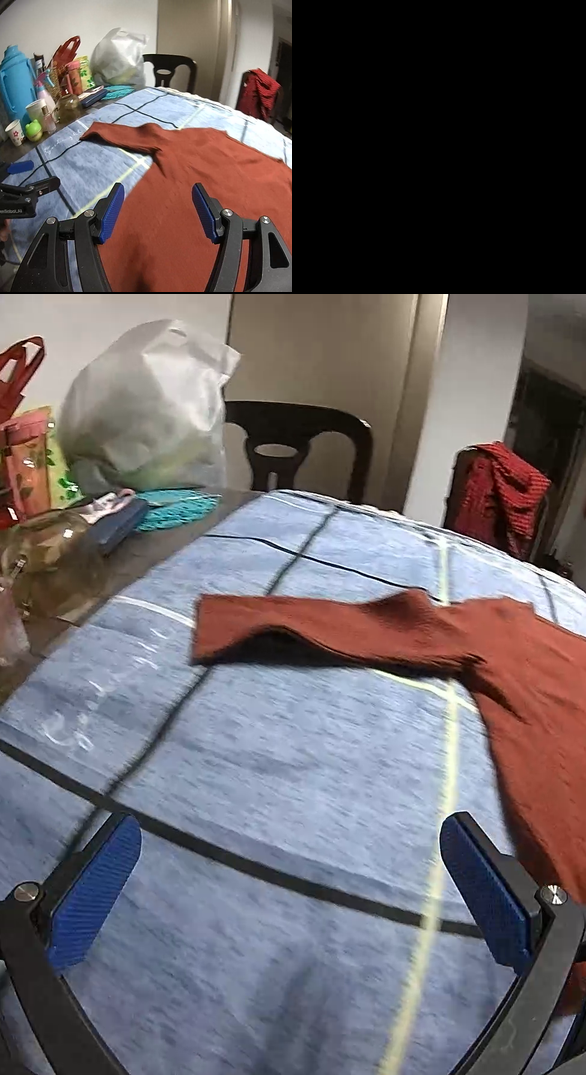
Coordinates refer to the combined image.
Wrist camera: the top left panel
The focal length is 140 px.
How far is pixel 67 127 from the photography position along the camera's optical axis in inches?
14.42

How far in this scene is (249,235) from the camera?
0.177ft

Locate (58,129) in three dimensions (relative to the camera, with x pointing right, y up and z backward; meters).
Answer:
(-0.288, 0.056, -0.387)

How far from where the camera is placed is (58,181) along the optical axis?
0.15 m

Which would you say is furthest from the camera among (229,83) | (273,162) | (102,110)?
(229,83)

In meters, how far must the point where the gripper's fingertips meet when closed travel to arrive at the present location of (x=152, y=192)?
0.08

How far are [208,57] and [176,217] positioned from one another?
105.5 cm

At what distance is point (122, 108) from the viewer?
43.4cm

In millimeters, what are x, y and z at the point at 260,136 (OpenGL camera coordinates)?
(340, 33, -309)

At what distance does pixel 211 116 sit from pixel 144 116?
0.21 m

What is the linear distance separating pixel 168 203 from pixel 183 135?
17.4 cm

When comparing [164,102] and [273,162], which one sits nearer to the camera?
[273,162]

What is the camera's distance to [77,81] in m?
0.57

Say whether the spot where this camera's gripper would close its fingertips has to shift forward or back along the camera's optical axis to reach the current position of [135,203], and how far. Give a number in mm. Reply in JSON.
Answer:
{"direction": "forward", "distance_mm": 63}

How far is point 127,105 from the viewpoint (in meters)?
0.44

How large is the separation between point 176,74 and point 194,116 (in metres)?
0.50

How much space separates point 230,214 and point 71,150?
0.32 m

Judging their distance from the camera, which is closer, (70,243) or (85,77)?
(70,243)

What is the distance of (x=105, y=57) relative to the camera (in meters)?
0.62

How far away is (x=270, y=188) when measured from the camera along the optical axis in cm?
18.2

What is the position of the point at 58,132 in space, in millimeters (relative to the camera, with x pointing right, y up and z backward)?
(-259, 43, -350)

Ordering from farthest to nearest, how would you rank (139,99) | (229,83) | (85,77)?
(229,83), (85,77), (139,99)

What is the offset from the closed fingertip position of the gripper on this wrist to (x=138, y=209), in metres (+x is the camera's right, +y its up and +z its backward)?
(-0.023, -0.049, -0.056)

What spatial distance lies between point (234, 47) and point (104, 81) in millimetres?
1158

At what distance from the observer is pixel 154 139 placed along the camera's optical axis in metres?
0.29

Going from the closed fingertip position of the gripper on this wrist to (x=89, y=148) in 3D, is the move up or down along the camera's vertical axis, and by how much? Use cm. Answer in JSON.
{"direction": "up", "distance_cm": 3.7}

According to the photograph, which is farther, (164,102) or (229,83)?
(229,83)
